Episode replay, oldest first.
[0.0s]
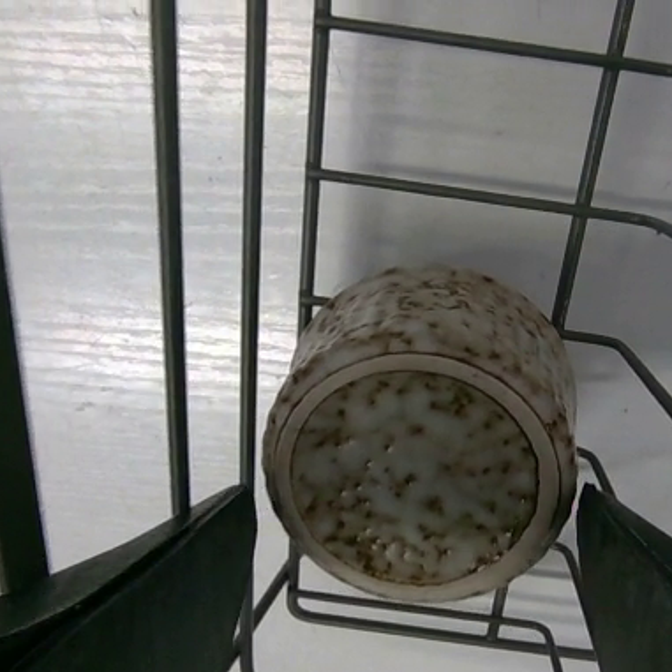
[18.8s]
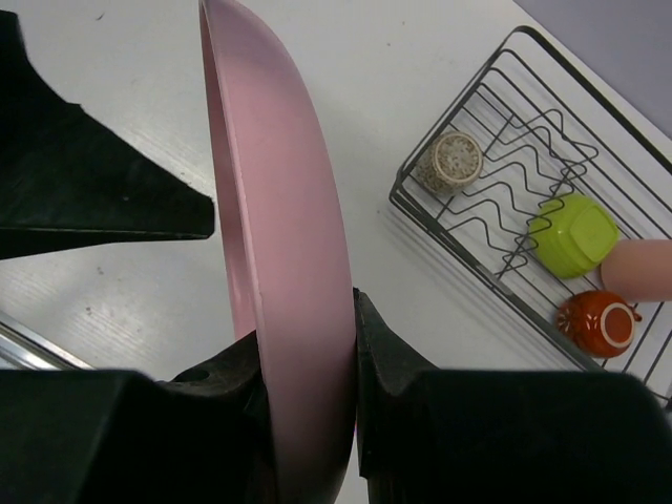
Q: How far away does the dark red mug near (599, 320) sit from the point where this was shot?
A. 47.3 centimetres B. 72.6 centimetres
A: A
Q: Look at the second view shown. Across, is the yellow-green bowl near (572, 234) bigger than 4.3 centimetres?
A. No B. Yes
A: B
